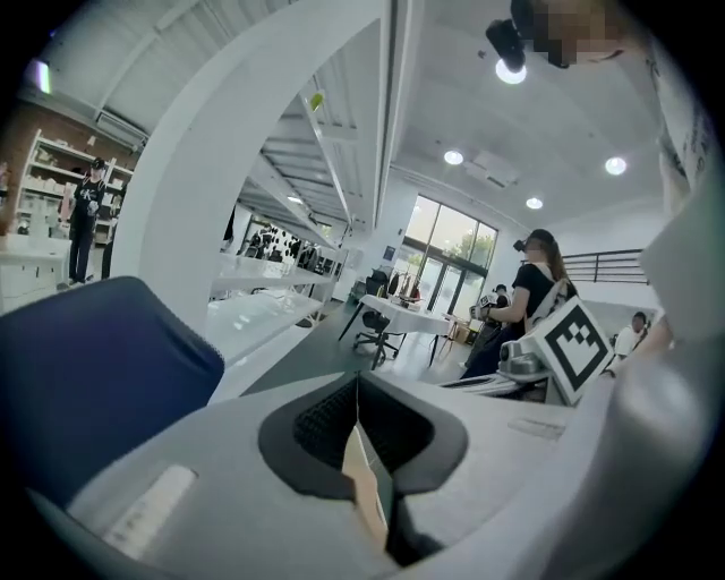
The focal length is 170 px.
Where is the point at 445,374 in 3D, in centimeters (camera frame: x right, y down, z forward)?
(131.3, 132.5, 227.9)

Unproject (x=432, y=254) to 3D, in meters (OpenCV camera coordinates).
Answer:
(2.488, -1.140, 5.533)

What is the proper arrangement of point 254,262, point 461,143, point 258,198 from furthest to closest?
1. point 461,143
2. point 254,262
3. point 258,198

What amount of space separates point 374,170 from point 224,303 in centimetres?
232.8

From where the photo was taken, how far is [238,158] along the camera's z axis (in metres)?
0.31

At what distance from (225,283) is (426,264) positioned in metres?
5.78

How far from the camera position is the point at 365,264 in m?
5.41

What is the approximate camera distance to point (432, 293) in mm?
5597

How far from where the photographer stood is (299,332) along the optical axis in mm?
2466

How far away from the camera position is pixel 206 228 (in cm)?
32.2

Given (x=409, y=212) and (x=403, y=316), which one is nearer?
(x=403, y=316)

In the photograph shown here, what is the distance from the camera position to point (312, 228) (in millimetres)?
1142

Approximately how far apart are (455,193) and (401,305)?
5.36 metres

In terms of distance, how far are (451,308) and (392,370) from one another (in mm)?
4694

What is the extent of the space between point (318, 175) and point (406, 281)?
173.67 inches

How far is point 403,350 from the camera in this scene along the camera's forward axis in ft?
8.83

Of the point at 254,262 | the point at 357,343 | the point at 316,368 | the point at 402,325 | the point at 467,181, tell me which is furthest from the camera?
the point at 467,181

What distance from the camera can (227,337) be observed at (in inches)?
32.47

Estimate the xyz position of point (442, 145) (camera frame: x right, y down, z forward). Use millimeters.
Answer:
(2466, -4232, 3922)

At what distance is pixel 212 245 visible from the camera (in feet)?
1.17

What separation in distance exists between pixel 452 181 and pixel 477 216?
1.69 m

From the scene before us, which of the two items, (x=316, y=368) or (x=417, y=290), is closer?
(x=316, y=368)

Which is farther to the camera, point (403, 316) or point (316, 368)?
point (403, 316)
